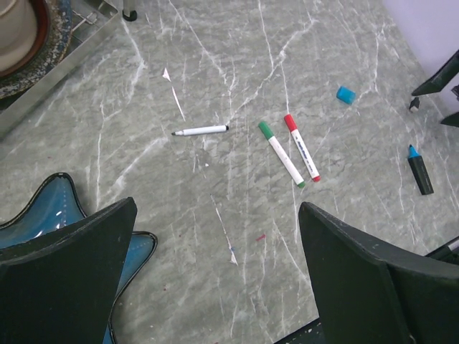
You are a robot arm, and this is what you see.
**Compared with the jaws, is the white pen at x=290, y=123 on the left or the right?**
Right.

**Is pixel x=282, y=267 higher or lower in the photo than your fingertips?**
Lower.

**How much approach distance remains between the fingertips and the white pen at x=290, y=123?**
287 mm.

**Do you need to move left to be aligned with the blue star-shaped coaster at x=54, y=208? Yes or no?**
Yes.

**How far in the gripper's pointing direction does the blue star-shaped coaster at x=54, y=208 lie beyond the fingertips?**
84 mm.

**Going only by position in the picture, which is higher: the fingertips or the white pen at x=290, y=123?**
The white pen at x=290, y=123.

